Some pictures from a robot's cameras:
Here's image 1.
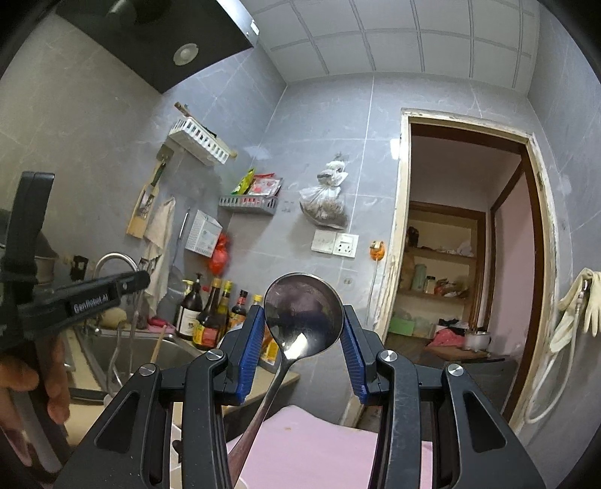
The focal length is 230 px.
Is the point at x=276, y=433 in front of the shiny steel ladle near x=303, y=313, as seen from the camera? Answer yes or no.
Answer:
No
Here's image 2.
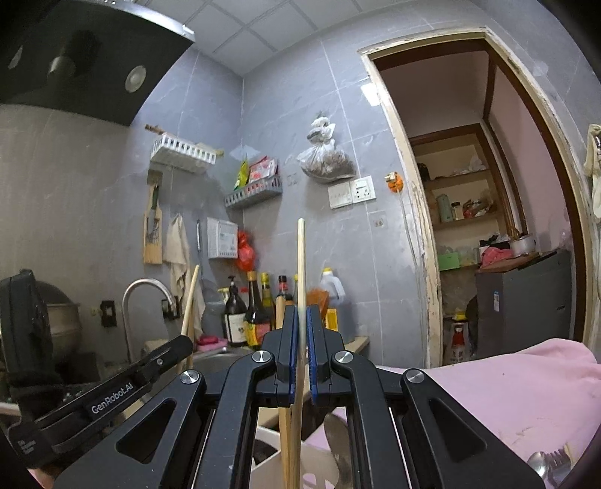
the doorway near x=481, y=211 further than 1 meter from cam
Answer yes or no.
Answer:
Yes
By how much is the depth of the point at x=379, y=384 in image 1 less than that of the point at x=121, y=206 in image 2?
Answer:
0.530 meters
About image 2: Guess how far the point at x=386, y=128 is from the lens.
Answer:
0.728 meters
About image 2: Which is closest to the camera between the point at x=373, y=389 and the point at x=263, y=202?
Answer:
The point at x=373, y=389
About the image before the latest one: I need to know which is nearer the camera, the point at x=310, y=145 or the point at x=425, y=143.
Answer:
The point at x=310, y=145
